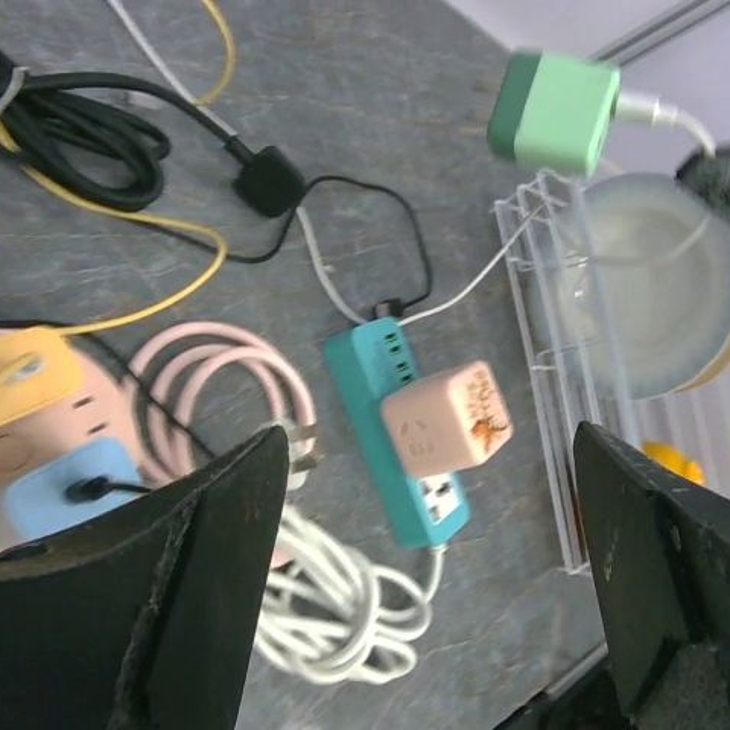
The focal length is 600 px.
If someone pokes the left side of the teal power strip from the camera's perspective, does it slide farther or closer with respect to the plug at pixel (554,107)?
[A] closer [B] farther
[A] closer
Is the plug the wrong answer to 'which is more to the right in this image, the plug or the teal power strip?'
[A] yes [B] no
[B] no
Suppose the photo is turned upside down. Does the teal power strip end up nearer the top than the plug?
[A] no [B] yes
[B] yes
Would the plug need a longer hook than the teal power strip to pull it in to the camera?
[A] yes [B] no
[B] no
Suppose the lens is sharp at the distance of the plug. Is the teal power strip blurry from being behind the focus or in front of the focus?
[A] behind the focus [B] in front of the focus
[A] behind the focus
